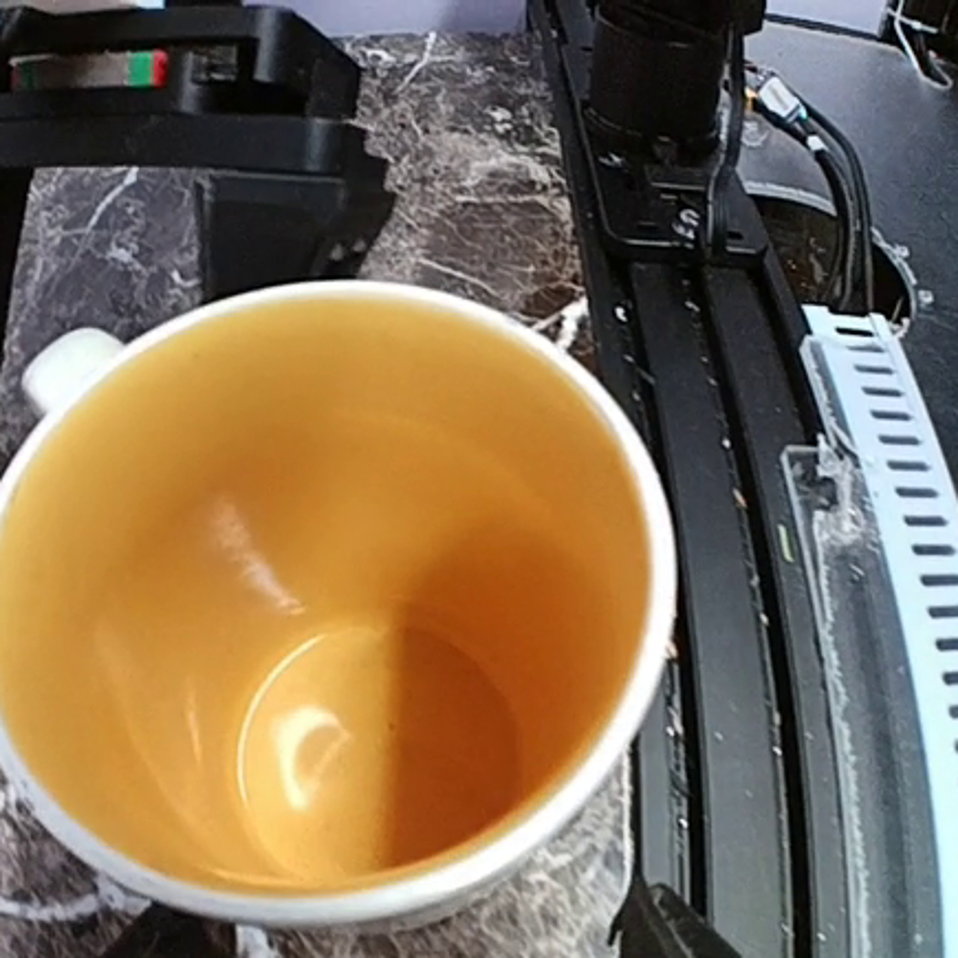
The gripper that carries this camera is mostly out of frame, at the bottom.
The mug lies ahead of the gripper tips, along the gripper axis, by 6.7 centimetres.
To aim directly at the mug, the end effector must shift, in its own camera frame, up.
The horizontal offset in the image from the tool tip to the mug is 1.8 centimetres left.
